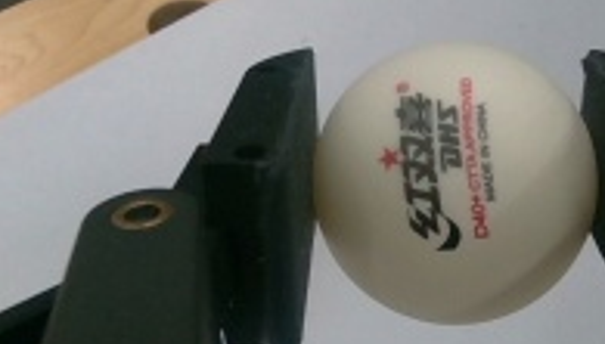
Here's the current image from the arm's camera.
Q: For this image, is pixel (159, 237) less than 140mm away from the camera?
A: Yes.
Q: Where along the depth axis is the ball at (454, 184), counting from the camera, in mm? Digits only.
A: 95
Q: Tell me the distance from the camera to pixel (20, 283). Answer in mm. Digits only.
A: 299
Q: Now determine: pixel (274, 190) or pixel (274, 79), which is farther from the camera?
A: pixel (274, 79)
